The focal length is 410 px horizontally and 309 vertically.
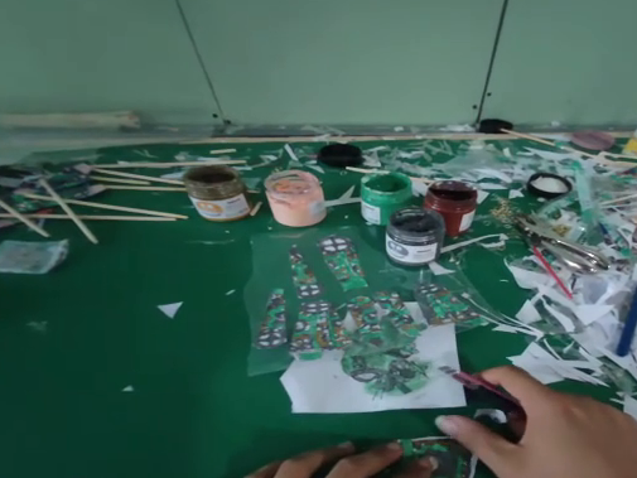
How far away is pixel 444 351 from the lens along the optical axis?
0.292m

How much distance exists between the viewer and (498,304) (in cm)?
32.6

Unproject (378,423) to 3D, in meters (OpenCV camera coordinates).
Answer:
(0.038, 0.164, 0.253)

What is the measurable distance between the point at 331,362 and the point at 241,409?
7.1cm

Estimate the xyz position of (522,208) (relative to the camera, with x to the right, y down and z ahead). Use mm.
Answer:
(236, -51, 451)

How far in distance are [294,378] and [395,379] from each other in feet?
0.237

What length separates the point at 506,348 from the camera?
11.36 inches

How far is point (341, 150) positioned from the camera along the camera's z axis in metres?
0.585

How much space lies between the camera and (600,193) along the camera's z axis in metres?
0.472

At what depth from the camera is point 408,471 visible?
0.690 ft

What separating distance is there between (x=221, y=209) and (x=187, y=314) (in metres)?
0.151

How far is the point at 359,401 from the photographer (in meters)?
0.268

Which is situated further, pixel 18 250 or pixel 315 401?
pixel 18 250

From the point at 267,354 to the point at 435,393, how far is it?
0.127 m

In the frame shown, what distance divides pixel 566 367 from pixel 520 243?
18.4 centimetres

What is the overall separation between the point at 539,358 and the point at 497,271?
0.119m

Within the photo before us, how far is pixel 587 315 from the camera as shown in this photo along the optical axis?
303 millimetres

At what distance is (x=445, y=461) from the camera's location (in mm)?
221

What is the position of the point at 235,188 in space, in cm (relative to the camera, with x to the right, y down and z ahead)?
(-7.4, -6.2, 45.1)
